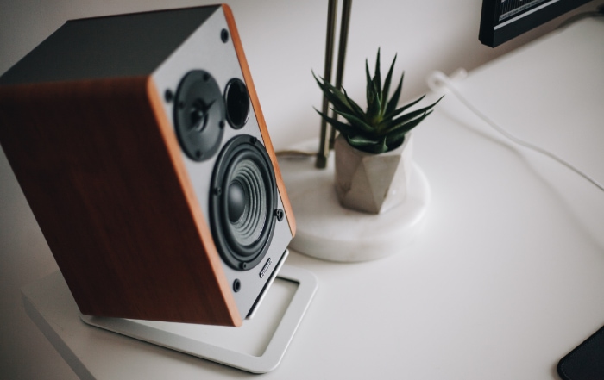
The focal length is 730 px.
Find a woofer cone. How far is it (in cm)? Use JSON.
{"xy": [242, 202], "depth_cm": 60.0}
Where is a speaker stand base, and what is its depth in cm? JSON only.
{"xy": [232, 340], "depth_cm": 65.0}
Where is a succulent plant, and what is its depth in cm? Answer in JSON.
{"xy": [376, 115], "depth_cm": 70.0}
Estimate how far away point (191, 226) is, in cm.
53.6
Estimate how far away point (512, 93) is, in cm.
94.1
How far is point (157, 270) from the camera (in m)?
0.574
